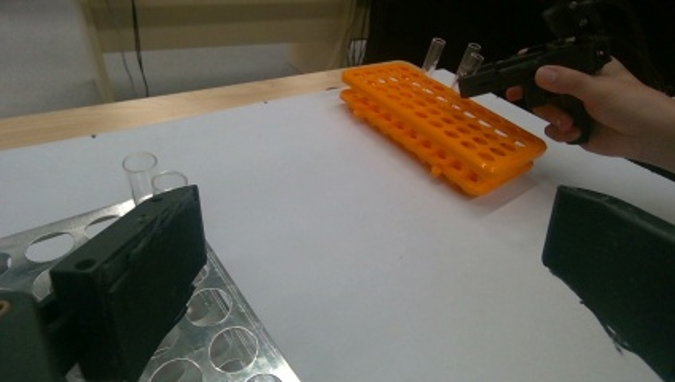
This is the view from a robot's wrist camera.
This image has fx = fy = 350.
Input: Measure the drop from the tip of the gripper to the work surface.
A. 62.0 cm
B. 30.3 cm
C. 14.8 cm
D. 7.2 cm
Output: C. 14.8 cm
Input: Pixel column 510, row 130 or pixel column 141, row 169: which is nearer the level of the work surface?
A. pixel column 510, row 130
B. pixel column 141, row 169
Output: A. pixel column 510, row 130
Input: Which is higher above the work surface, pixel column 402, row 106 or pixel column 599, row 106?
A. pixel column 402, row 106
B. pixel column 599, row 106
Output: B. pixel column 599, row 106
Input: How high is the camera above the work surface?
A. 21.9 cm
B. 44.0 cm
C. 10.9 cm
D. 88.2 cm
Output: A. 21.9 cm
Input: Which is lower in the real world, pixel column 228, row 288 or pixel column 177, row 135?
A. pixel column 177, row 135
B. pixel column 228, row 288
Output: A. pixel column 177, row 135
